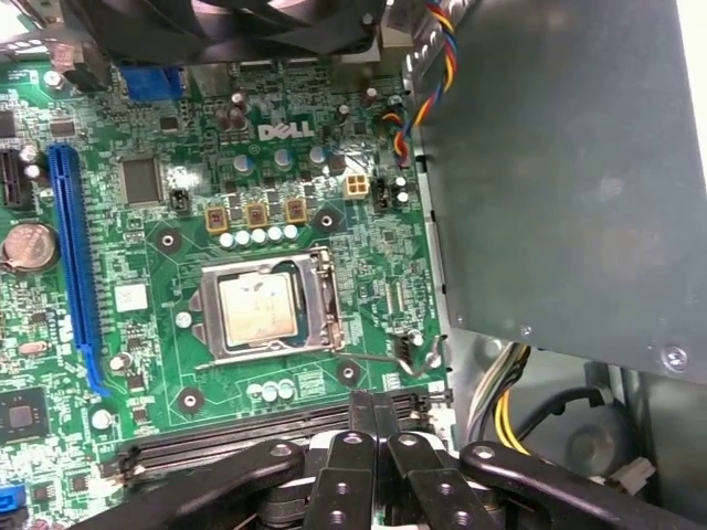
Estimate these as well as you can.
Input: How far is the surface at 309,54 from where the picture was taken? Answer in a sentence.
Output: The surface at 309,54 sits about 0.166 m away.
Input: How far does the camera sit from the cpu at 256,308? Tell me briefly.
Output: 0.204 m from the camera.
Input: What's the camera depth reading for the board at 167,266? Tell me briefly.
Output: Estimated at 0.204 m.
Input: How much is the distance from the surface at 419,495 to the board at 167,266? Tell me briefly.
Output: Around 0.162 m.
